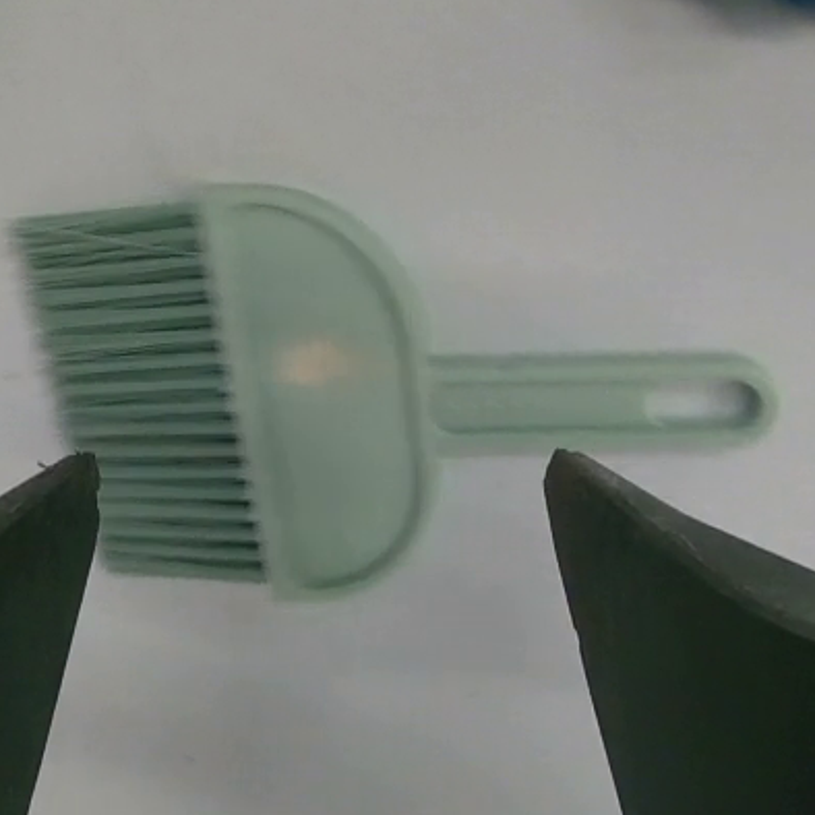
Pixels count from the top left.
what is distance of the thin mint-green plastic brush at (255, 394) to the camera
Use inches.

approx. 8.9 inches

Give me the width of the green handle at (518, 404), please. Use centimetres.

approx. 2.3 centimetres

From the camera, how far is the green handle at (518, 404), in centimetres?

approx. 20.5 centimetres

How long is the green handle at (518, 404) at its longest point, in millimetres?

approx. 81 millimetres

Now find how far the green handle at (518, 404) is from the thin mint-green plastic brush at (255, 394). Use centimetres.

approx. 7.2 centimetres

